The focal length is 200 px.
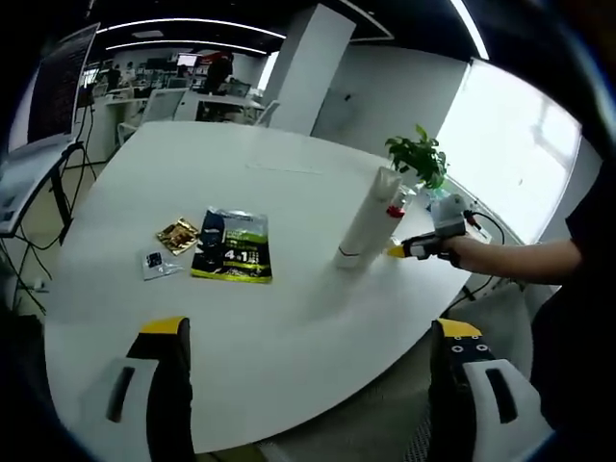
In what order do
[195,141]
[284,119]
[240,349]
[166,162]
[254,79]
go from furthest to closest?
[254,79]
[284,119]
[195,141]
[166,162]
[240,349]

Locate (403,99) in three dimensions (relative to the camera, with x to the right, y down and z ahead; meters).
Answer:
(1.364, -1.947, 2.340)

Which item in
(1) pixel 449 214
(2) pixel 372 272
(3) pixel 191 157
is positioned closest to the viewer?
(1) pixel 449 214

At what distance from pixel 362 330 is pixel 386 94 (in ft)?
11.260

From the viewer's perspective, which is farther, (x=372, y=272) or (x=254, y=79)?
(x=254, y=79)

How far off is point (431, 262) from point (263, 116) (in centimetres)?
185.0

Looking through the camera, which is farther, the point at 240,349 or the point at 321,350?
the point at 321,350

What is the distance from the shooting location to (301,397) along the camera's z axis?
166 millimetres

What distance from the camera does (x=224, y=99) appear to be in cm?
200.5

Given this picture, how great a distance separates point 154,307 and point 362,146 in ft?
11.241

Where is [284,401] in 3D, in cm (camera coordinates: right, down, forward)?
(-2.9, 17.9, 15.6)

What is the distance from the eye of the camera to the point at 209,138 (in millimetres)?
658

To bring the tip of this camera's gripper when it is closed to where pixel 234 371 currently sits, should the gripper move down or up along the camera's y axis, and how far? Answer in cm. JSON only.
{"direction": "down", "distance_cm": 9.8}

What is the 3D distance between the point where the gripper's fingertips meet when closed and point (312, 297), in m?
0.164

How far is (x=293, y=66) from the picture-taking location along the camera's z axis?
84.45 inches

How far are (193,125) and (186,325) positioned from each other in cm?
98.8

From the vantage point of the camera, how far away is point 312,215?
1.510 feet

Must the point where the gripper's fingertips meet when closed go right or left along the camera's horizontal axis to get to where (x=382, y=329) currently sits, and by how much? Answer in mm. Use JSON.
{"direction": "right", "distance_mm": 111}

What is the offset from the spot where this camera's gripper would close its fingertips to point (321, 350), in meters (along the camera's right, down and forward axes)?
(0.015, 0.098, 0.097)

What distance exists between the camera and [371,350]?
238 mm

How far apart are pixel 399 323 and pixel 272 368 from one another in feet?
0.711

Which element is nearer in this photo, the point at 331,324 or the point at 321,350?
the point at 321,350

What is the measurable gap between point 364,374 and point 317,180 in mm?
555

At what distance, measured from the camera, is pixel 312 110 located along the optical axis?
277.5cm

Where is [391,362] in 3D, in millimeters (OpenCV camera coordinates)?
(112, 187, 229)

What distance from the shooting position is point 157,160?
16.63 inches

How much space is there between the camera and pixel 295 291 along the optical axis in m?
0.282
